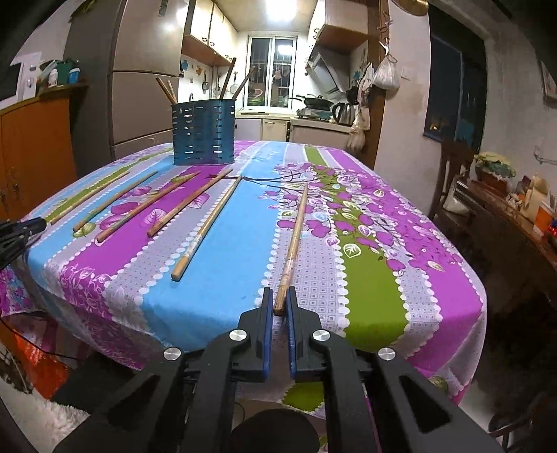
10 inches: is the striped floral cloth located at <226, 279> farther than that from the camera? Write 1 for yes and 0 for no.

0

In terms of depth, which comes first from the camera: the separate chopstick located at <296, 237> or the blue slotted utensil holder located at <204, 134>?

separate chopstick

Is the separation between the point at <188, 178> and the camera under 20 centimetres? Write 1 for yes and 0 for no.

0

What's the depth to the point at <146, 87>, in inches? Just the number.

28.6

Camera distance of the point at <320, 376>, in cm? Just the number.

6.2

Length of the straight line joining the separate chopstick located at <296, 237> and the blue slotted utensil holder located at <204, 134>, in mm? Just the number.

329

